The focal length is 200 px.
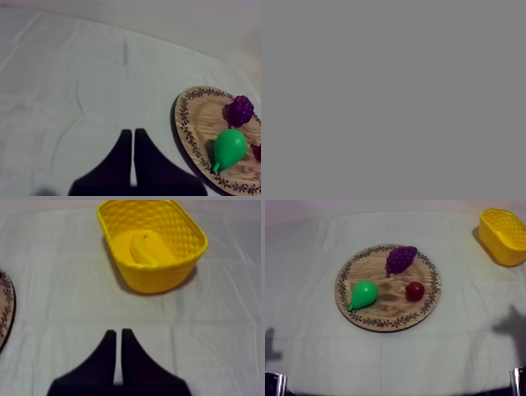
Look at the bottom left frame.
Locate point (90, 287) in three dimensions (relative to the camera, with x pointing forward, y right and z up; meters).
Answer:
(0.402, -0.081, 0.021)

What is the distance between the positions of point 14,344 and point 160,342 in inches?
10.54

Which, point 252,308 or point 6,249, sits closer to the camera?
point 252,308

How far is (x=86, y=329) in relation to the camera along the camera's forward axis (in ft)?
1.160

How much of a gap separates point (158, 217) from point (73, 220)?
23.1 cm

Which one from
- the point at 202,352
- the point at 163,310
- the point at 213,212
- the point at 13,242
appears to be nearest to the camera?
the point at 202,352

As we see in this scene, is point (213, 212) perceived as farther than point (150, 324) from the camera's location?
Yes

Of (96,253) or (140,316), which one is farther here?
(96,253)

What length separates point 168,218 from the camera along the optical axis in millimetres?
444

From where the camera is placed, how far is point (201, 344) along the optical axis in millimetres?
348

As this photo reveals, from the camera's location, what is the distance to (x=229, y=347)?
346 mm

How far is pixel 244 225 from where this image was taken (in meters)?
0.561

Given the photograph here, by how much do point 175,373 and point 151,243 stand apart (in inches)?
11.78

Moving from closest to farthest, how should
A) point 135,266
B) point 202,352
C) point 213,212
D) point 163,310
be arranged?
point 135,266 < point 202,352 < point 163,310 < point 213,212

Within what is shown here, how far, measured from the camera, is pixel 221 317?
38.0cm

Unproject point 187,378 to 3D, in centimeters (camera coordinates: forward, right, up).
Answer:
(31.2, 9.7, -13.6)

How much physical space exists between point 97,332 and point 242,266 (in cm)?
38.8

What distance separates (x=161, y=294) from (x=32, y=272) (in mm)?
285

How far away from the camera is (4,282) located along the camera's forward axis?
15.17 inches

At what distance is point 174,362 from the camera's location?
329 mm

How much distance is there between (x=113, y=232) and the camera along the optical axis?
458 millimetres

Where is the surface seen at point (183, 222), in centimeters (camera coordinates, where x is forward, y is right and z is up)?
(40.6, 11.4, 16.4)

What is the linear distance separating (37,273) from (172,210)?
33.7 centimetres
